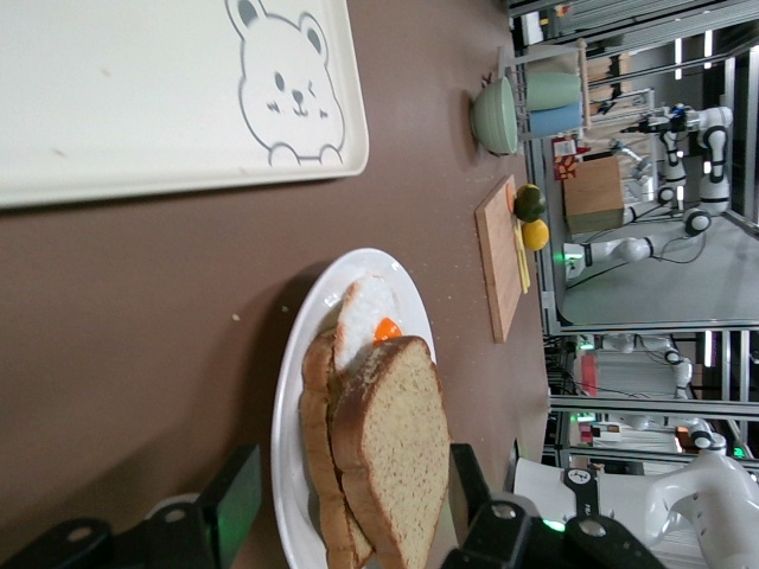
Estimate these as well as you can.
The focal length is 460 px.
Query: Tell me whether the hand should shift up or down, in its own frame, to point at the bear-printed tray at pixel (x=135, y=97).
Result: up
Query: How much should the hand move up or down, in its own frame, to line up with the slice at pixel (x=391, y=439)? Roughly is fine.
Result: down by 30 mm
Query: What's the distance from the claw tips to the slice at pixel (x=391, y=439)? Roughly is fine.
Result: ~99 mm
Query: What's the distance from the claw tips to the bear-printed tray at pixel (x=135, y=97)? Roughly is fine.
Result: ~170 mm
